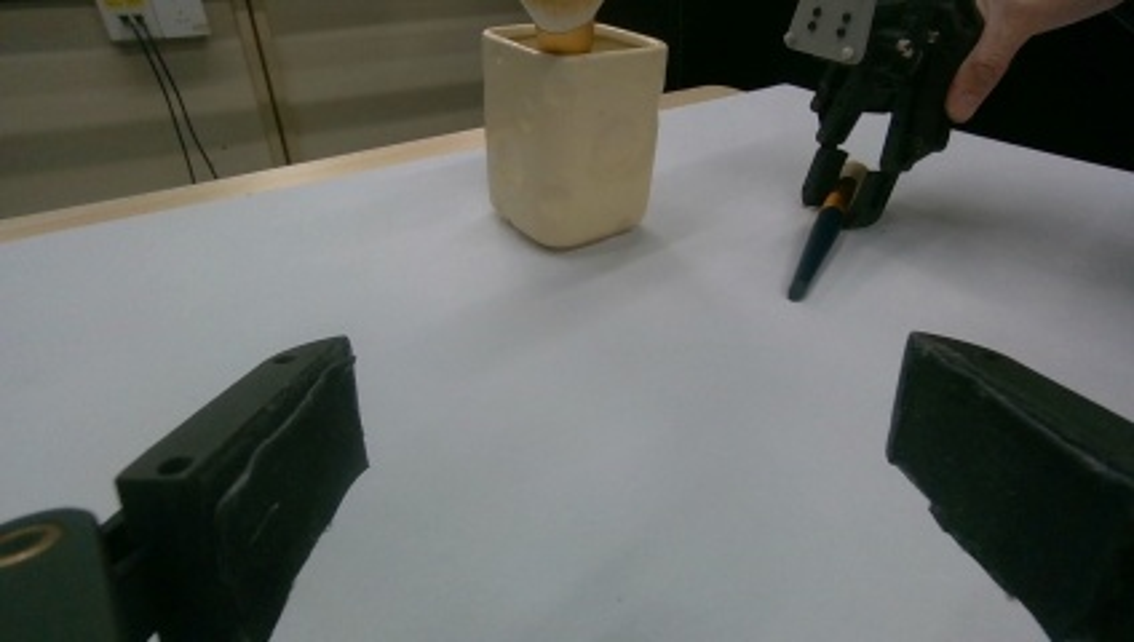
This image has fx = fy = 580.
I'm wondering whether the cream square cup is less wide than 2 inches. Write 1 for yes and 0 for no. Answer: 0
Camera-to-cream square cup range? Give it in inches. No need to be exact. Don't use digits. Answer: eleven inches
